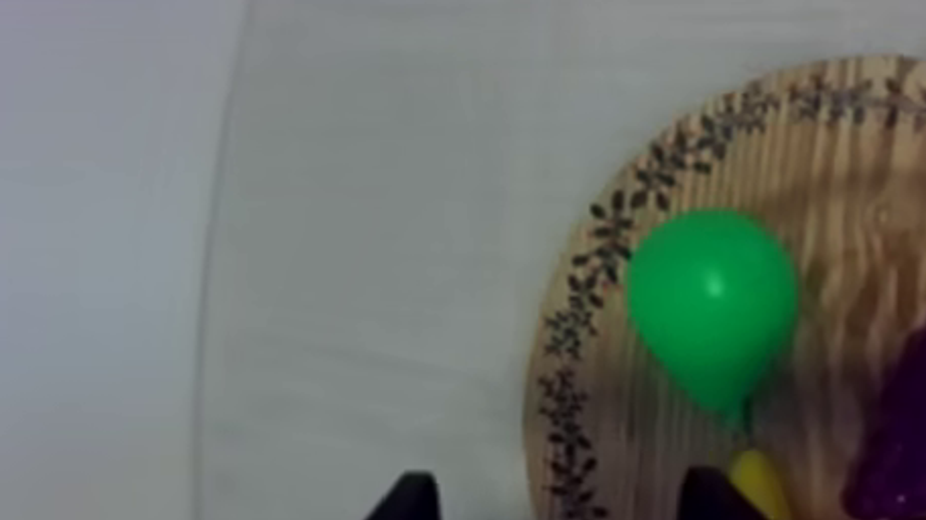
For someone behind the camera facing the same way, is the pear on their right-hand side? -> Yes.
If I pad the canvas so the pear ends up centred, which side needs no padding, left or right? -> Left.
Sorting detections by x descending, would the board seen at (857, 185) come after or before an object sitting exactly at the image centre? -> Before.
